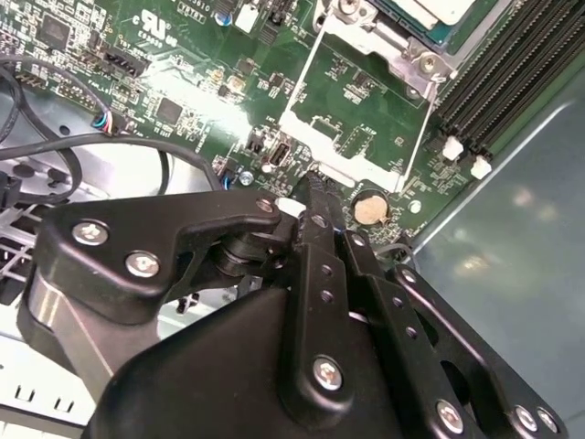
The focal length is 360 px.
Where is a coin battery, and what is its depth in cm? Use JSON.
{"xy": [370, 210], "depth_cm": 21.1}
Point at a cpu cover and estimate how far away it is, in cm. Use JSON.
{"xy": [299, 81], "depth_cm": 17.4}
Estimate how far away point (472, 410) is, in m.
0.088
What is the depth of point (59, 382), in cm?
17.5
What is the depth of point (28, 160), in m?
0.215
